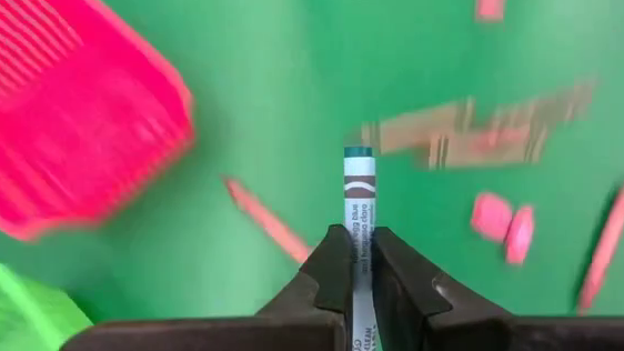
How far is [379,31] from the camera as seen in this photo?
0.275 m

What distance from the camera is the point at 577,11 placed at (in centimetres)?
27.5

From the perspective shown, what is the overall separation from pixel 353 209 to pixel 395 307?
3.3 cm

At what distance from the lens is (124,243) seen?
0.231m

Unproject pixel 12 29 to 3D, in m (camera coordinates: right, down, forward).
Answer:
(-0.194, -0.095, 0.243)

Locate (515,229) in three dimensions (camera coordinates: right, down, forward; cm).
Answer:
(13.2, 3.5, 22.5)

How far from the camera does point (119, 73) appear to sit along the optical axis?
0.256 m

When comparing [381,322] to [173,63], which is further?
[173,63]

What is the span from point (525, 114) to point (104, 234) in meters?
0.296

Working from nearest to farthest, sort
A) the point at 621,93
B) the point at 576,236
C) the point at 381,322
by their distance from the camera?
1. the point at 381,322
2. the point at 576,236
3. the point at 621,93

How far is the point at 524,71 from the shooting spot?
0.260 meters

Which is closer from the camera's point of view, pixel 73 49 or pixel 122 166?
pixel 122 166

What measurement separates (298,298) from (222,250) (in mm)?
175

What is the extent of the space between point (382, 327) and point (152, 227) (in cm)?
19.2

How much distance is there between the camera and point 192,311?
0.217 metres

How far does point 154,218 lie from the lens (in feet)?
0.775

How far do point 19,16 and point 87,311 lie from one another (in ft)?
0.640

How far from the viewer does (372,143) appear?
0.246 m

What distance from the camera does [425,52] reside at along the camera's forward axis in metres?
0.268

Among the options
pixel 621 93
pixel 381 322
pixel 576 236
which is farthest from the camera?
pixel 621 93

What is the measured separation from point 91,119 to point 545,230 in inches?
12.13

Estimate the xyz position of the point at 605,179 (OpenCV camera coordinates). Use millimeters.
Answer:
(200, 3, 233)

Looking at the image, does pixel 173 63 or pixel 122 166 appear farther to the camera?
pixel 173 63
